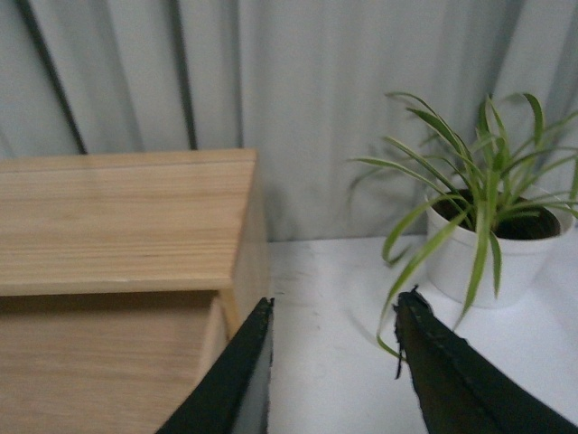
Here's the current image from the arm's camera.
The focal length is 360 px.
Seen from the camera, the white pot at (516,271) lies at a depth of 451mm.
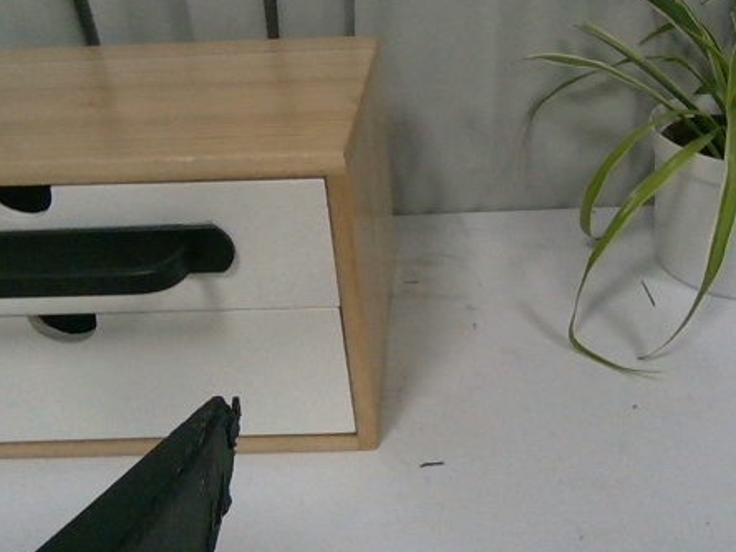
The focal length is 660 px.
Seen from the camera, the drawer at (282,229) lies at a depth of 350mm.
